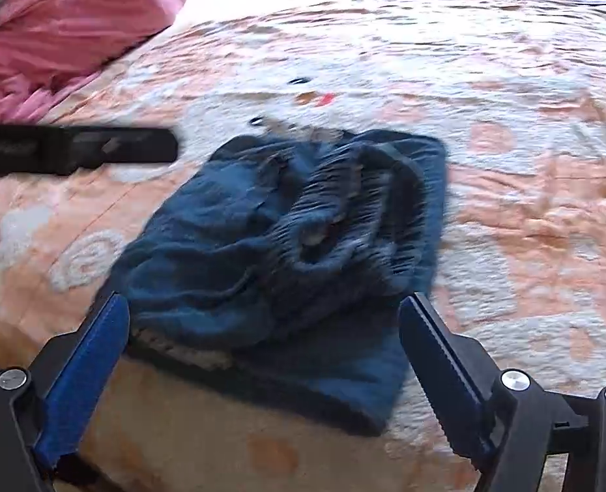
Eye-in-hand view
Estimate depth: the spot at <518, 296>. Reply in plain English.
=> From where the picture was taken, the spot at <518, 296> is about 8.1 inches away.
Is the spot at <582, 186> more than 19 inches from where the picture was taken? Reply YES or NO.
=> NO
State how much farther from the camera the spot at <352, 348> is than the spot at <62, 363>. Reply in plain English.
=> Along the depth axis, the spot at <352, 348> lies beyond the spot at <62, 363> by 4.2 inches.
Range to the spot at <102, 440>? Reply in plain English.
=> From the lens, the spot at <102, 440> is about 8.1 inches away.
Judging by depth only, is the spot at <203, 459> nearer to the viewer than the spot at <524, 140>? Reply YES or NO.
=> YES
